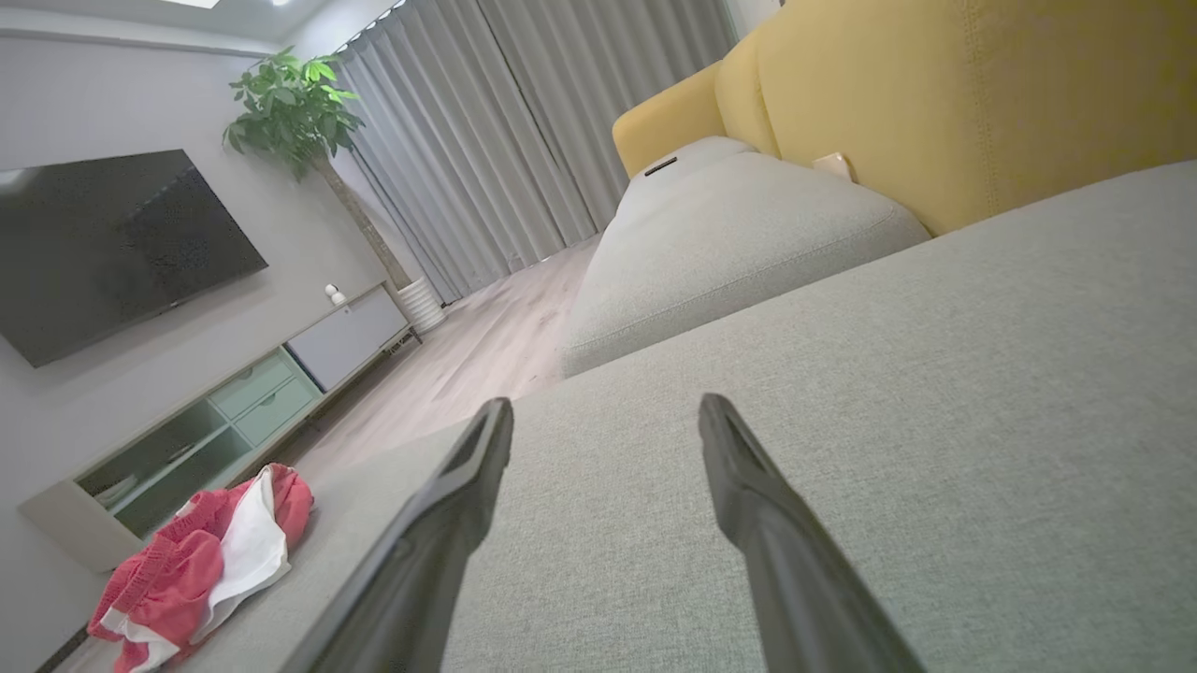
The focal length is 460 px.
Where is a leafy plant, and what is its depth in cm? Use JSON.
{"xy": [295, 102], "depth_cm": 278.4}
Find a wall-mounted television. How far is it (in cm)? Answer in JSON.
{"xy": [112, 243], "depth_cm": 194.2}
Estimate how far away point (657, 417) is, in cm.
33.6
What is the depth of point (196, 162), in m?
2.536
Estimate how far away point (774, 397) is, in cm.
29.5
